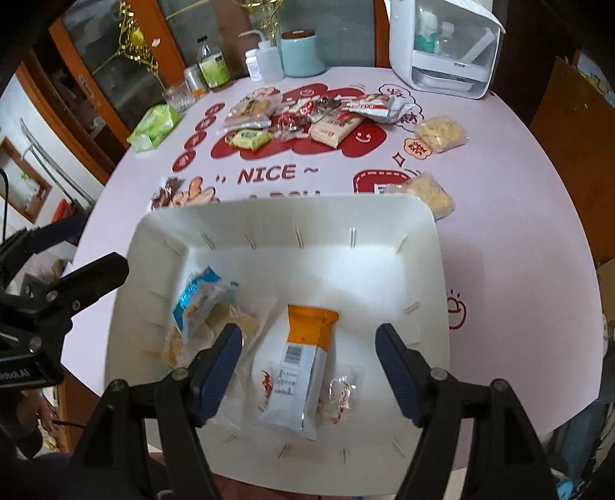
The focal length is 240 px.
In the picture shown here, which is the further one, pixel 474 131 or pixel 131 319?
pixel 474 131

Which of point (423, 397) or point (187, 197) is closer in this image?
point (423, 397)

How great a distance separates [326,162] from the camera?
33.3 centimetres

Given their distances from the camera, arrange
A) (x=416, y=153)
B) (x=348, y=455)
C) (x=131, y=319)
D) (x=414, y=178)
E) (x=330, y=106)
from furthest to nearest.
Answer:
(x=330, y=106), (x=416, y=153), (x=414, y=178), (x=131, y=319), (x=348, y=455)

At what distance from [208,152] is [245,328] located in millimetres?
354

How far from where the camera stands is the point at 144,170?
0.416 meters

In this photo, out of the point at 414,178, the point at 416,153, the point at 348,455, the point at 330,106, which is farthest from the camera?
the point at 330,106

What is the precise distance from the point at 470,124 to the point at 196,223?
553 millimetres

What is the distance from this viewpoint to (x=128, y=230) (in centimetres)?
34.7

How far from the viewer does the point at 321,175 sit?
32.3 centimetres

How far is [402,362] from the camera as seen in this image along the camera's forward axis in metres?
0.083

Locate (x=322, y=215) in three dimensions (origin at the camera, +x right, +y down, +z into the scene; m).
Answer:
(0.013, -0.048, 0.223)

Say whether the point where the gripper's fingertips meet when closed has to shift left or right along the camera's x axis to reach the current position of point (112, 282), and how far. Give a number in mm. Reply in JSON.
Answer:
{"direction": "left", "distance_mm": 101}

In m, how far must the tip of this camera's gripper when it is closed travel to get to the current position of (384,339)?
0.043

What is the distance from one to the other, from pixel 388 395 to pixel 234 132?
1.637 ft

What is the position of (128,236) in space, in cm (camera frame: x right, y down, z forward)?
(-33.3, -5.2, 34.1)

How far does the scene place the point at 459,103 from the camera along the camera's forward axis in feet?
1.260

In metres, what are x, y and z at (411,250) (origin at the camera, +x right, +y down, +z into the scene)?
(0.106, -0.015, 0.227)

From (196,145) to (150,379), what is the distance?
0.438 metres

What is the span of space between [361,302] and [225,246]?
180 millimetres

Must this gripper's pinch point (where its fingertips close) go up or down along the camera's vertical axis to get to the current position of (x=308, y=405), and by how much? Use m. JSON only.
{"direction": "down", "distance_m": 0.079}

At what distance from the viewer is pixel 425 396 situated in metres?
0.065

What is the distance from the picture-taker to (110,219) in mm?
376

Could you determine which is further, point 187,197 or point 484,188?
point 187,197

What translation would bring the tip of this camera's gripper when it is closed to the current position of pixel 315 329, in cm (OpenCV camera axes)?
(0.5, 2.6, 8.9)

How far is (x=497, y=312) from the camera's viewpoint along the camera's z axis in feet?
0.706

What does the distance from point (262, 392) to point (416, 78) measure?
66.7cm
